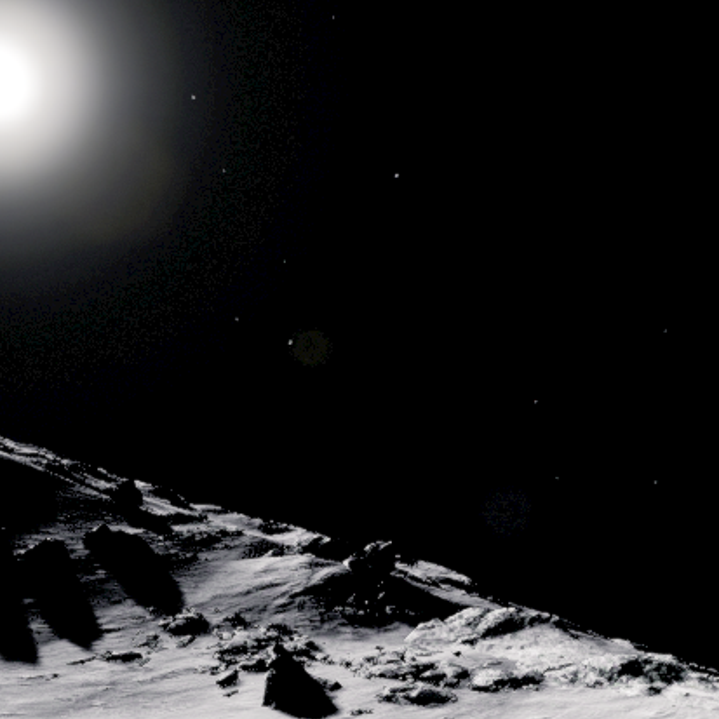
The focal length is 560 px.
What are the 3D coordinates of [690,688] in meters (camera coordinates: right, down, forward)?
(13.25, 13.48, 19.97)

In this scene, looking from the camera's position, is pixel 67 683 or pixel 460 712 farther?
pixel 67 683

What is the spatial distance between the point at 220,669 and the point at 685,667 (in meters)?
22.7

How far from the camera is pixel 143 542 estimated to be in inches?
1943

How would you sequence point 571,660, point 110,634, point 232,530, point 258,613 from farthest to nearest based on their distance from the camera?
point 232,530, point 258,613, point 110,634, point 571,660

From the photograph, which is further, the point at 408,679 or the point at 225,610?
the point at 225,610

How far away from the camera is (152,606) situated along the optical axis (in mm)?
38026

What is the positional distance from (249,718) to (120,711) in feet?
21.9

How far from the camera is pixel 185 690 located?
83.4ft

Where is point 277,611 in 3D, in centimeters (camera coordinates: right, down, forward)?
(-560, 1816, 3712)

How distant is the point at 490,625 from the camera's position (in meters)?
32.6

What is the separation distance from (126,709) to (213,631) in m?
10.9

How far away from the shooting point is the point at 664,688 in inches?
797

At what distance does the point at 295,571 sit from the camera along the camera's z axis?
43.8m

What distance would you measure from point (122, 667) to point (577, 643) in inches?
982

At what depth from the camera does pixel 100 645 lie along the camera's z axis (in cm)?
3203

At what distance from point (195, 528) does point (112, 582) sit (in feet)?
51.5

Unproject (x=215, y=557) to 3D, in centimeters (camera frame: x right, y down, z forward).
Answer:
(-1282, 1870, 4897)

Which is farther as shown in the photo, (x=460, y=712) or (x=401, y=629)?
(x=401, y=629)

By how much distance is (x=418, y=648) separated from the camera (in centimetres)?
2991

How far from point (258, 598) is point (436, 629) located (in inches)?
538

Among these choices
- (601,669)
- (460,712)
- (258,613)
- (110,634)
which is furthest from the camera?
(258,613)

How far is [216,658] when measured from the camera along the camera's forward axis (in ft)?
96.6
